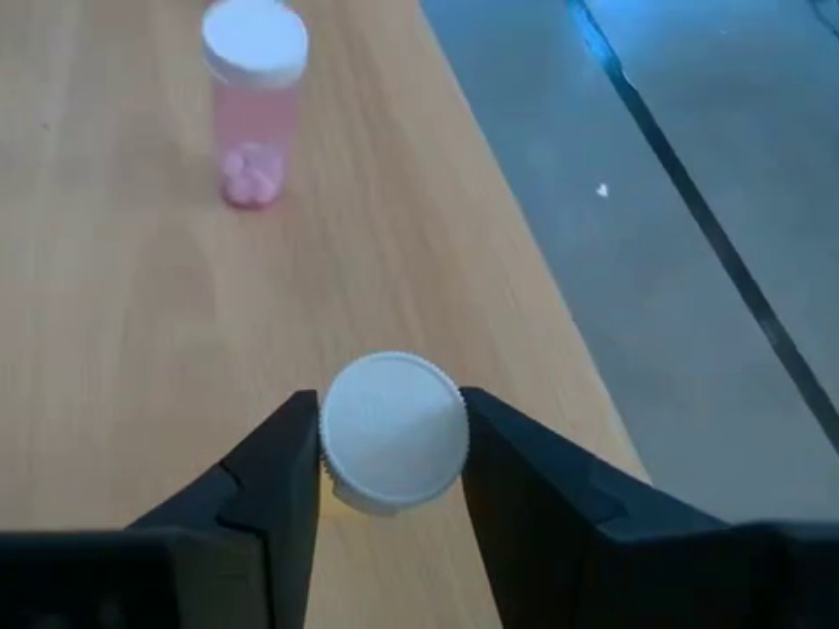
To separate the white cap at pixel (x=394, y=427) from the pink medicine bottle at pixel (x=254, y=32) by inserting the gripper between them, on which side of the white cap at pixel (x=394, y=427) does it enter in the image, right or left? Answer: left
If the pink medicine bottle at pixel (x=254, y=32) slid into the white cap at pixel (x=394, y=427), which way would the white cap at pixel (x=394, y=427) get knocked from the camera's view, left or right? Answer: right
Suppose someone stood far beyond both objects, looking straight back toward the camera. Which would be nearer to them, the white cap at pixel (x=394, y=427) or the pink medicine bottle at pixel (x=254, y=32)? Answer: the pink medicine bottle
